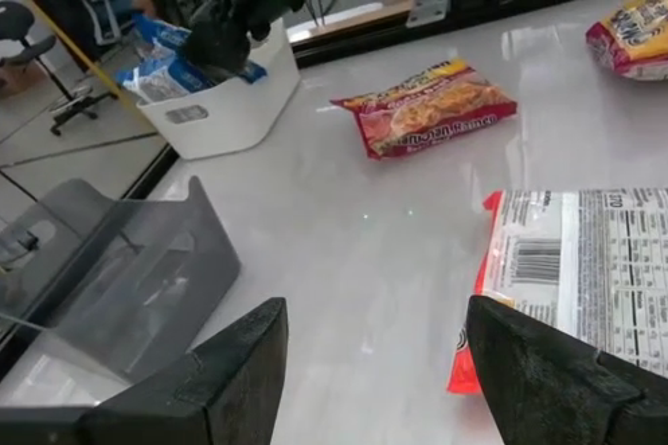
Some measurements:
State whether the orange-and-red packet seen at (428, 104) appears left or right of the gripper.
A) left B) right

B)

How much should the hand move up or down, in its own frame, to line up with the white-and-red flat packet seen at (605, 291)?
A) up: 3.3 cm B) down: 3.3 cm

B)

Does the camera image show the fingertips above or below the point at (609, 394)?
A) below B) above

B)

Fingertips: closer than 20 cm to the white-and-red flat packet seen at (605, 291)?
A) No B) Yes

B)

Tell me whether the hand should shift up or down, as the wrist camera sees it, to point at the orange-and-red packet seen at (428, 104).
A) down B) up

B)

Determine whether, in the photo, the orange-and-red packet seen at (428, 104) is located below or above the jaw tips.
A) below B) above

B)

